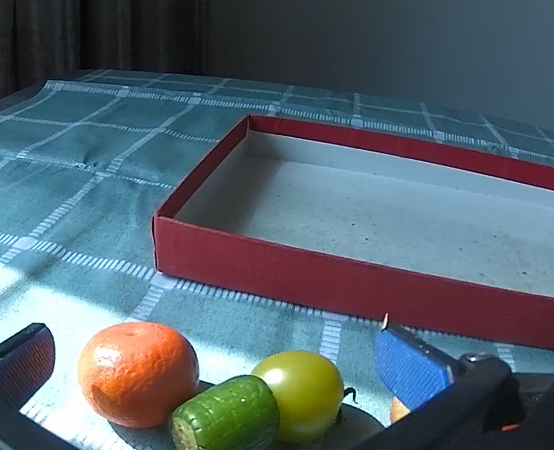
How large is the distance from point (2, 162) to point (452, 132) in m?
0.469

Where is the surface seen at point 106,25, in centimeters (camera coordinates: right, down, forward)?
(-34.7, -41.9, 91.1)

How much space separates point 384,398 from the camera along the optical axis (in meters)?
0.191

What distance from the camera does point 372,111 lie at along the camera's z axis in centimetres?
57.1

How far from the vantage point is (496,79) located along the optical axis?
41.76 inches

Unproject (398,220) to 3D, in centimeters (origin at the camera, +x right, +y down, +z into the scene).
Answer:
(8.2, -0.3, 32.2)

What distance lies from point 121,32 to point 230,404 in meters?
0.970

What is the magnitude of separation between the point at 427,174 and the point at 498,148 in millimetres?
167

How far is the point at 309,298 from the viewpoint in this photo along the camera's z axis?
0.233 m

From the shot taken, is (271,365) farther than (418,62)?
No

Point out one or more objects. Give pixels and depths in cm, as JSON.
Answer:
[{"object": "orange mandarin", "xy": [136, 371], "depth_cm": 15.1}, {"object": "yellow-green tomato", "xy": [299, 393], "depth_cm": 15.8}, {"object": "empty red tray", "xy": [357, 281], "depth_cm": 22.1}]

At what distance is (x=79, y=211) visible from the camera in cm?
29.3

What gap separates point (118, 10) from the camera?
3.005ft

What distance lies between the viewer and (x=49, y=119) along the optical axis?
45.3cm

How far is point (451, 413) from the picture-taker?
7.9 centimetres

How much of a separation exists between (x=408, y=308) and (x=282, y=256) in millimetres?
65

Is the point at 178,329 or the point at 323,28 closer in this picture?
the point at 178,329

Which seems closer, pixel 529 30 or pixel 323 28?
pixel 529 30
